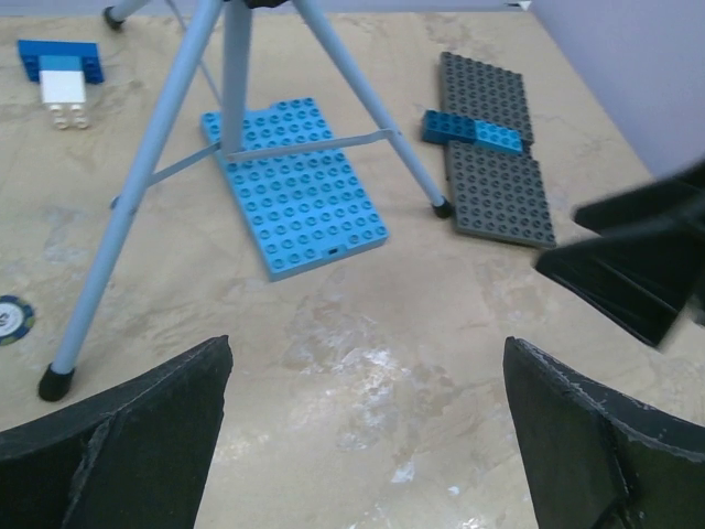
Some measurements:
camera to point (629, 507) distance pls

That's 6.8 centimetres.

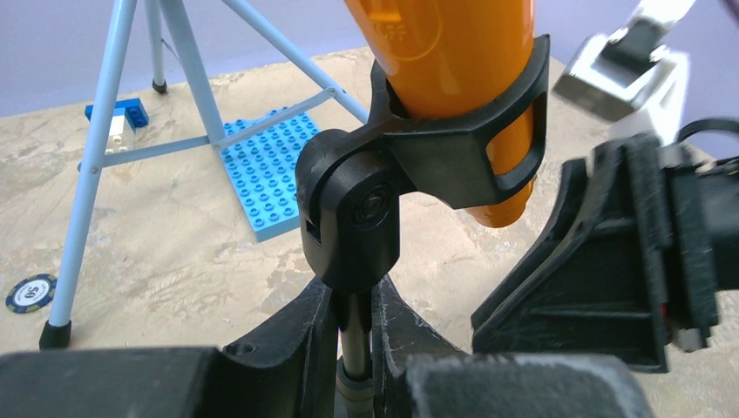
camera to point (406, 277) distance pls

That's 37.0 centimetres.

